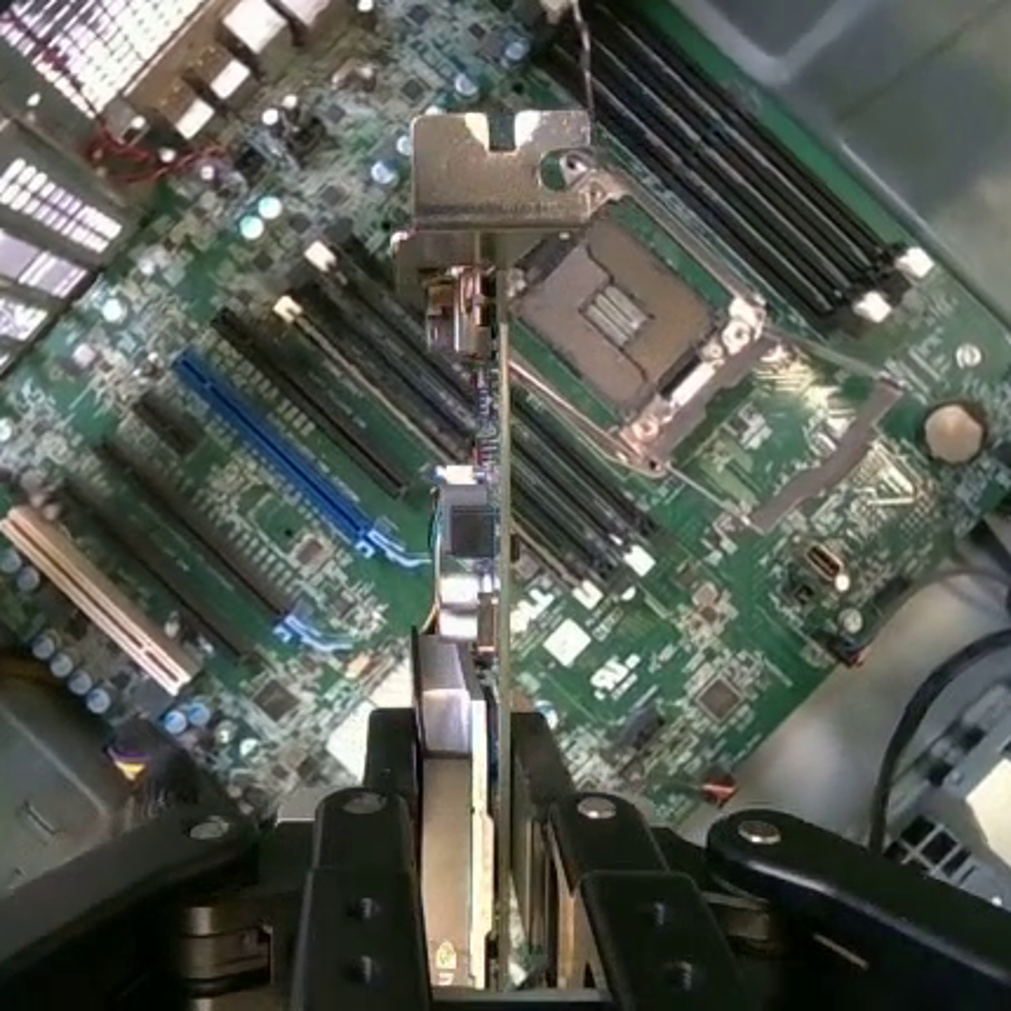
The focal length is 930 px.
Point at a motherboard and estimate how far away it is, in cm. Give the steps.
Location: (215, 445)
Opposite edges: (167, 174), (790, 712)
Size in the image = sqrt((790 - 167)^2 + (712 - 174)^2) = 823 px
Actual size ≈ 29.0 cm
Distance = focal length * actual size / size in the image = 930 * 29.0 / 823 = 32.8 cm
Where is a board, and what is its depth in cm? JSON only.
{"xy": [706, 645], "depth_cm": 32.4}
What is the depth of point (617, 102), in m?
0.319
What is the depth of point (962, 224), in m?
0.293
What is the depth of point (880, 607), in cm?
31.7
